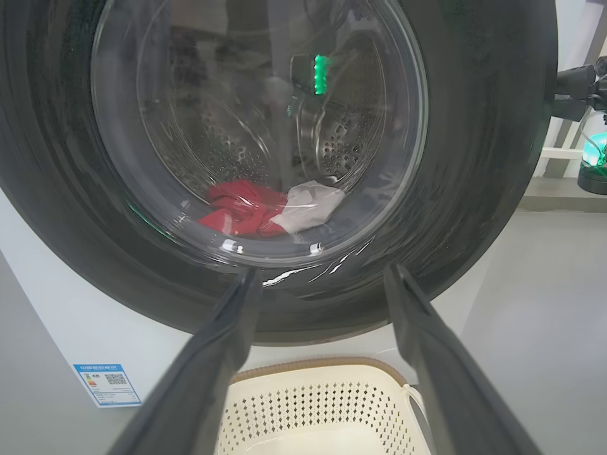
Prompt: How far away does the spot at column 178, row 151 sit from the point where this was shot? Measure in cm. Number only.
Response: 35.5

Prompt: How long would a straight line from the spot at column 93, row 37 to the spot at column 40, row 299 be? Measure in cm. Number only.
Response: 30.0

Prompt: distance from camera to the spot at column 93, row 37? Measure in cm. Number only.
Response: 24.4

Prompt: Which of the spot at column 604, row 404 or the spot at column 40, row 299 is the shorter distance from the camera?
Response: spot at column 40, row 299

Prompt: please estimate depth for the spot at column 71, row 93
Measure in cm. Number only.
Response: 25.8

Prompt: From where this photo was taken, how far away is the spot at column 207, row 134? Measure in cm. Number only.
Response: 35.9

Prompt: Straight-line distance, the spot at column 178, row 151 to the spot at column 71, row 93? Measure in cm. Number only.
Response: 11.2

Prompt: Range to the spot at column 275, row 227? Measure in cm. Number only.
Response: 38.9

